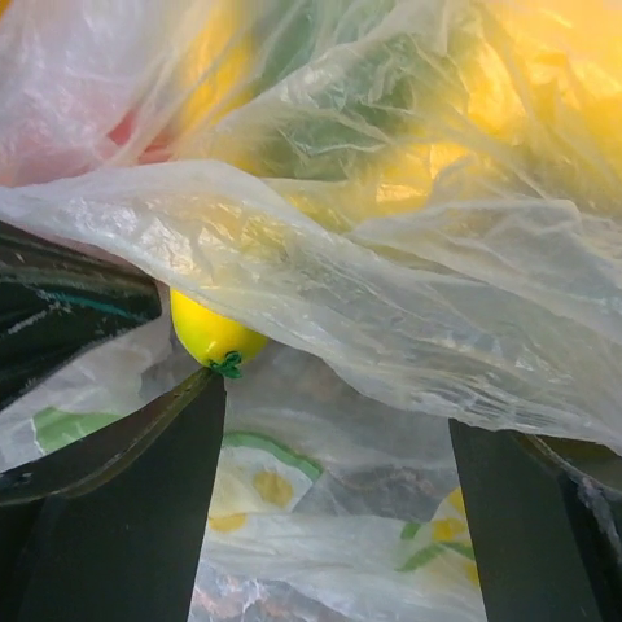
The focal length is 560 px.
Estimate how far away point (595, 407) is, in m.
0.17
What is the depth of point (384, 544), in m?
0.19
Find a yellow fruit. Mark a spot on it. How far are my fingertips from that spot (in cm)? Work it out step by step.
Where the fingertips would meet: pixel (336, 377), depth ≈ 14.9 cm
Yellow fruit: pixel (223, 344), depth ≈ 14.0 cm
Ahead = object depth − fingertip depth = 14.0 − 14.9 = -0.9 cm
Right of the fingertips ≈ -2.8 cm
Down from the fingertips ≈ -0.9 cm
Total distance = √(ahead² + right² + down²) = √((-0.9)² + (-2.8)² + (-0.9)²) = 3.1 cm
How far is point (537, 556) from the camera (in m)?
0.08
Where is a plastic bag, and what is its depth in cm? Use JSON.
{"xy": [551, 217], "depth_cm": 18.7}
